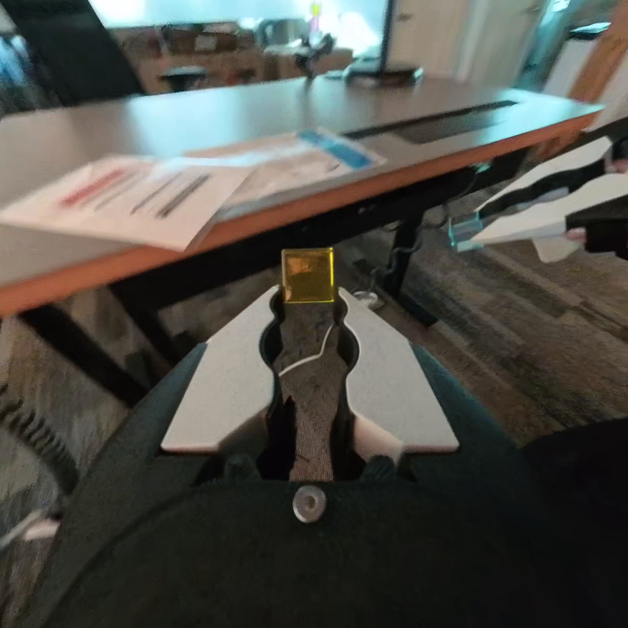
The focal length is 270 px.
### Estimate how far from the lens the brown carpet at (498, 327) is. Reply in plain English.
The range from the camera to the brown carpet at (498, 327) is 126.9 centimetres.

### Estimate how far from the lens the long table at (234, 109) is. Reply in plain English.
The range from the camera to the long table at (234, 109) is 65.7 centimetres.

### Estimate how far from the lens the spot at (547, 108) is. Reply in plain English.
The range from the camera to the spot at (547, 108) is 62.1 centimetres.

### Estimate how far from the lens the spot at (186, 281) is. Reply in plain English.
The range from the camera to the spot at (186, 281) is 40.1 centimetres.

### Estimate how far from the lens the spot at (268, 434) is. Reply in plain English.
The range from the camera to the spot at (268, 434) is 7.0 centimetres.

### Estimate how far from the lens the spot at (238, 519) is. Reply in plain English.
The range from the camera to the spot at (238, 519) is 4.7 centimetres.

